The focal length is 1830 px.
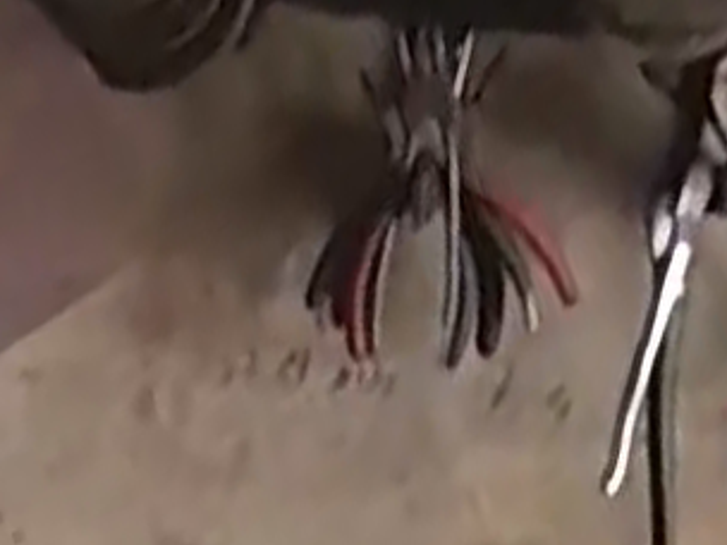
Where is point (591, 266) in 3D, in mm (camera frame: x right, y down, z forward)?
(119, -3, 983)

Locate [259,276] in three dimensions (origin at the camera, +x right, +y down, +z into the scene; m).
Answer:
(-0.056, 0.002, 0.996)

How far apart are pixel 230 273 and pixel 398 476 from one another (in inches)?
5.56

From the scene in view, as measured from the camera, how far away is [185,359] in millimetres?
998

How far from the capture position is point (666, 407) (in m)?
0.907

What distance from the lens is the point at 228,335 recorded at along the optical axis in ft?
3.300

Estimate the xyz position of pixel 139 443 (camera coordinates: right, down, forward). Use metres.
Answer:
(-0.122, 0.094, 1.000)

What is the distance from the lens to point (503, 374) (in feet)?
3.135

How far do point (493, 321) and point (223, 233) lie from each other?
0.153 meters

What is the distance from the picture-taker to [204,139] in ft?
3.081

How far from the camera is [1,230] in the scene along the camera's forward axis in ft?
2.170

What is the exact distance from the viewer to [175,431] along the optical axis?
96.6 cm

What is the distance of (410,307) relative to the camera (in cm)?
90.6

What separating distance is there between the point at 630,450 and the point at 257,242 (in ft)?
0.747

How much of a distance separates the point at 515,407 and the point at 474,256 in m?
0.105

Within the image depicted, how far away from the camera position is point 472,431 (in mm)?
971

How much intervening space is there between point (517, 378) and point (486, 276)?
0.239 feet
